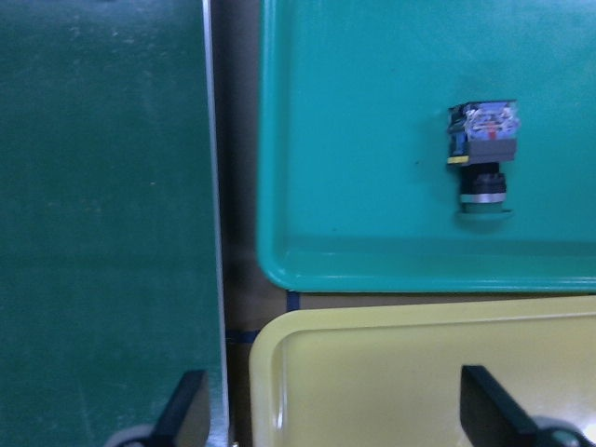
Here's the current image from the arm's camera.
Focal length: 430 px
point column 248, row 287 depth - 31cm.
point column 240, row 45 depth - 28cm.
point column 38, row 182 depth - 21cm.
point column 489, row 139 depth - 27cm.
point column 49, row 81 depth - 21cm.
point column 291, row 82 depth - 28cm.
